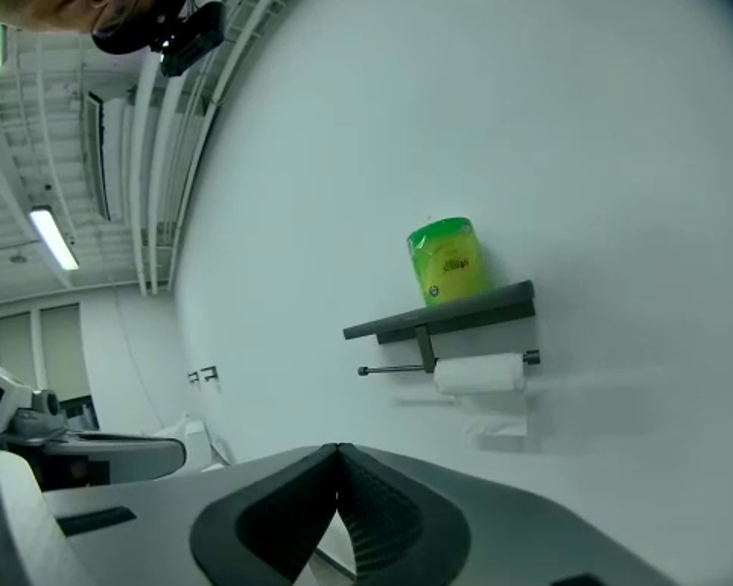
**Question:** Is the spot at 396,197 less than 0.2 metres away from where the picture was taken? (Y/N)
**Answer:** N

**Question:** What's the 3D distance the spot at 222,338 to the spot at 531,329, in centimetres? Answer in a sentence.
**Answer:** The vector from the spot at 222,338 to the spot at 531,329 has a length of 141.1 centimetres.

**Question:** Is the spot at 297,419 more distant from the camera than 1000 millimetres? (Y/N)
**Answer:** N

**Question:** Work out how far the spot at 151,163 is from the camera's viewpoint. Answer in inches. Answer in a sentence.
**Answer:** The camera sees the spot at 151,163 at a depth of 45.5 inches.

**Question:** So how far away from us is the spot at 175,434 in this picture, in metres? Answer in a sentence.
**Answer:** The spot at 175,434 sits 1.781 metres from the camera.

